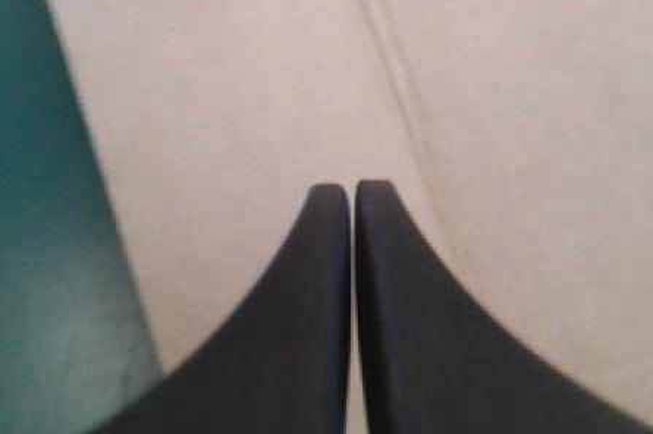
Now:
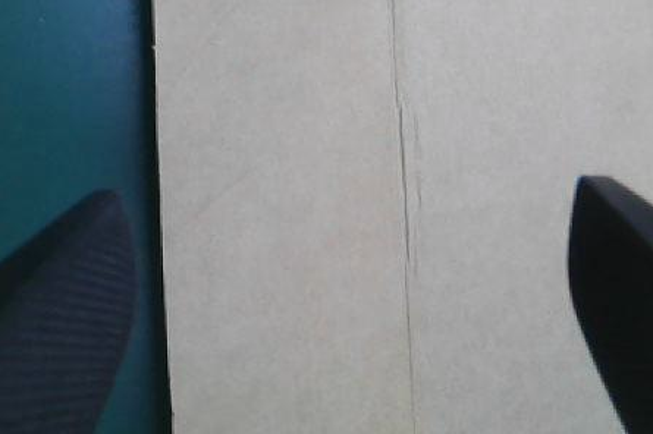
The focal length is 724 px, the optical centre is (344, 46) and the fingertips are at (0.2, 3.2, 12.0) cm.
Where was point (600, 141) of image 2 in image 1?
out of view
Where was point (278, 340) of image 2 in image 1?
[262, 242]
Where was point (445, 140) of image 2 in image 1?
out of view
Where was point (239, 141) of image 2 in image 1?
[165, 58]
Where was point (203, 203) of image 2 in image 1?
[137, 124]
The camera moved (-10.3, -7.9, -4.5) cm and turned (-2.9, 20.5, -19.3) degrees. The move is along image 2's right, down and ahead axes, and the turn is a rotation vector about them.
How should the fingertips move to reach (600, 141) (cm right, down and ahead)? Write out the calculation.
Match in image 1: out of view, so can't triangulate
Depth ≈ 33.6 cm
Right of the camera = (x − centre x) × depth ÷ focal length = (600 − 344) × 33.6 ÷ 724 = 11.9 cm
Down from the camera = (y − centre y) × depth ÷ focal length = (141 − 46) × 33.6 ÷ 724 = 4.4 cm
Offset = (right, down, depth) − fingertips = (11.9, 4.4, 33.6) − (0.2, 3.2, 12.0) = (11.7, 1.2, 21.6) cm
Would closing now pinch that exact spot? no
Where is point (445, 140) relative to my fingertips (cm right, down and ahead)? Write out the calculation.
Match in image 1: out of view, so can't triangulate
Depth ≈ 30.9 cm
Right of the camera = (x − centre x) × depth ÷ focal length = (445 − 344) × 30.9 ÷ 724 = 4.3 cm
Down from the camera = (y − centre y) × depth ÷ focal length = (140 − 46) × 30.9 ÷ 724 = 4.0 cm
Offset = (right, down, depth) − fingertips = (4.3, 4.0, 30.9) − (0.2, 3.2, 12.0) = (4.1, 0.8, 18.9) cm
Would closing now pinch that exact spot? no
